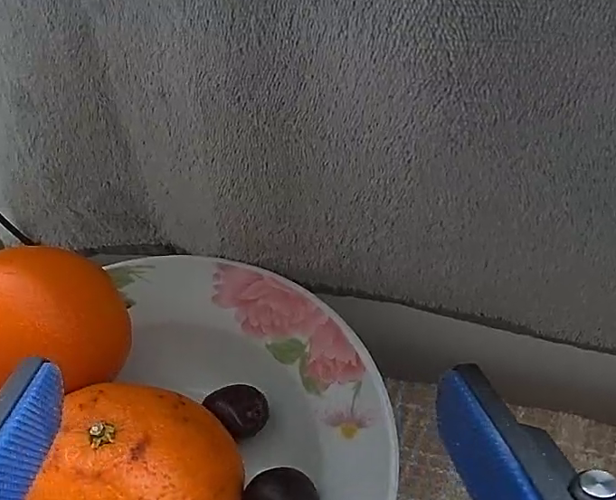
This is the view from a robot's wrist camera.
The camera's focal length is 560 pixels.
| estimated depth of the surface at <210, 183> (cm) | 19.7 |
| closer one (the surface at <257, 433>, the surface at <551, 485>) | surface at <551, 485> |
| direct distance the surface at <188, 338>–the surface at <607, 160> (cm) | 16.3 |
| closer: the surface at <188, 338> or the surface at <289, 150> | surface at <289, 150> |
